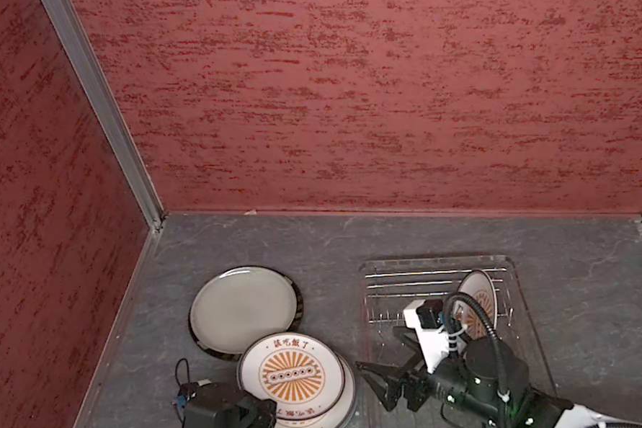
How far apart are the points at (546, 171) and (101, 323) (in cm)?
100.6
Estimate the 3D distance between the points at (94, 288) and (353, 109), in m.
0.625
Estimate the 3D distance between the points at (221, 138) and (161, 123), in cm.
12.3
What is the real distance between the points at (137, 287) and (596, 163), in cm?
105.9
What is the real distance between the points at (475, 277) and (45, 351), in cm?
75.0
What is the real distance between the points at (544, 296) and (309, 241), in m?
0.534
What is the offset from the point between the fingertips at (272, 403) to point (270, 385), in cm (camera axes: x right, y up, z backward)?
-0.7, 2.4, -2.2
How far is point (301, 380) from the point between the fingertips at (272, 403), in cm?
6.9
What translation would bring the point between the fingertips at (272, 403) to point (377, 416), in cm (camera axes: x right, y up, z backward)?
16.9, -3.9, -6.2
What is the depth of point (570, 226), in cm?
124.3
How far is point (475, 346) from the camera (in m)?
0.625
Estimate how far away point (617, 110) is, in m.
1.066
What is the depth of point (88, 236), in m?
1.003
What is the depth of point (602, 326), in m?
1.054
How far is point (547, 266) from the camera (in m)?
1.166
